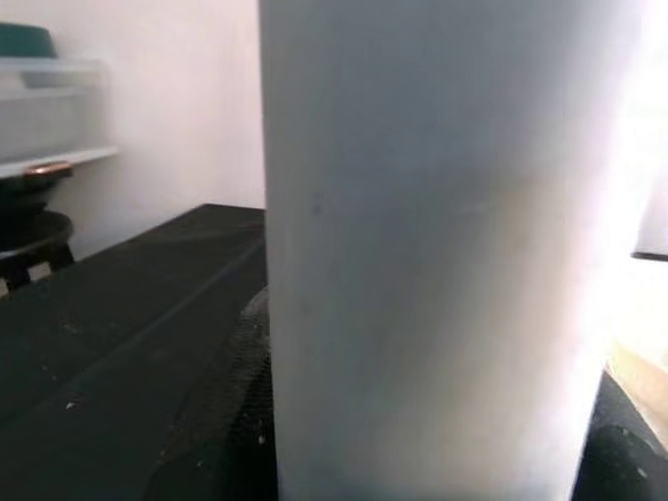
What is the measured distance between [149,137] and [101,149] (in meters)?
0.09

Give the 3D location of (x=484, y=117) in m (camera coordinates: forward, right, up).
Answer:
(0.046, 0.015, 0.014)

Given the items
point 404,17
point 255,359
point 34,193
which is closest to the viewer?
point 404,17

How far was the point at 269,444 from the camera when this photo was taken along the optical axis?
0.207 feet

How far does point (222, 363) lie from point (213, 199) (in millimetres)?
806

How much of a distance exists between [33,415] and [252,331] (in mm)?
371

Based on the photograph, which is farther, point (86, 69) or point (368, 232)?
point (86, 69)

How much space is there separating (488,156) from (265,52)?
0.03m

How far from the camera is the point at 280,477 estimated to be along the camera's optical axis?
0.204 ft

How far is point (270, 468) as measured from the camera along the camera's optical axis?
63mm

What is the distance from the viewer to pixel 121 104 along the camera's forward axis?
81.1cm

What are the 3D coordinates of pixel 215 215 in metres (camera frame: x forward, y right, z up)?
(0.820, -0.208, 0.062)

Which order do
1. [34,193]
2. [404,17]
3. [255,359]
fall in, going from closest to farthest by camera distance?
[404,17], [255,359], [34,193]

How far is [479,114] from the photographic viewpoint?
4.6cm

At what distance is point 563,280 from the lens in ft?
0.17

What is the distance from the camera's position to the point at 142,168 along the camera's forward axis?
0.84m

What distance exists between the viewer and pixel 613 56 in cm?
4.5

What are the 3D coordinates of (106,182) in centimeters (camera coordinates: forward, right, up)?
(85.4, -41.7, 12.6)

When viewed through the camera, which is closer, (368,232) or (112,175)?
(368,232)

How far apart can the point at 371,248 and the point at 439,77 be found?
0.02 m

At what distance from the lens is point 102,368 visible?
40.9 centimetres

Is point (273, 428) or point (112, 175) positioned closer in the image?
point (273, 428)
